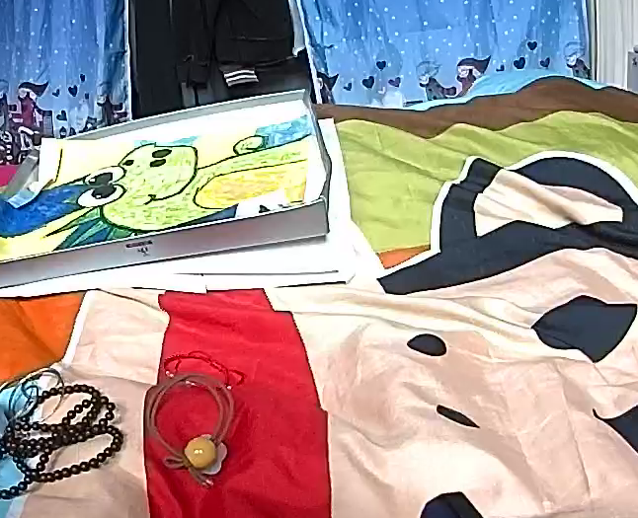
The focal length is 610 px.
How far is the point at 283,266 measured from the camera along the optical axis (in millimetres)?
531

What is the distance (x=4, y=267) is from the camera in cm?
51.0

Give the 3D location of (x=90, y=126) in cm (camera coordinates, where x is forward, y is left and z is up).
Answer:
(132.9, 52.0, 32.0)

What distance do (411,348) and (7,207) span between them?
1.518 ft

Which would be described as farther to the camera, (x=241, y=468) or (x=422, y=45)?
(x=422, y=45)

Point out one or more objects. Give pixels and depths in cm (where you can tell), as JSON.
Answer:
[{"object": "black bead string", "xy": [54, 438]}, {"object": "amber bead", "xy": [199, 450], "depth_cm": 32.6}, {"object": "shallow grey tray", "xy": [174, 249], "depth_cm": 51.4}]

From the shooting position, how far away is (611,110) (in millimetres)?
732

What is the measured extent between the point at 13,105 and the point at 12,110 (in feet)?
0.044

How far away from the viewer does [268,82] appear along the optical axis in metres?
1.512

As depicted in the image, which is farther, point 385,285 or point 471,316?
point 385,285

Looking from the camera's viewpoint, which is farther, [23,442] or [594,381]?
[594,381]

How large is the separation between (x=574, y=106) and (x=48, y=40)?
1154mm

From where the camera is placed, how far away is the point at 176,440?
34.8 cm

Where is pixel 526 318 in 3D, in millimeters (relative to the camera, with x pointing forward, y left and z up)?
(459, -166, -42)

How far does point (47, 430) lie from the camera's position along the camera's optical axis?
1.144 feet

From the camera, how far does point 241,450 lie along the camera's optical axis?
0.346 metres

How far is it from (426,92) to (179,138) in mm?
781

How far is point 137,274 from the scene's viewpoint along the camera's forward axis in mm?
523
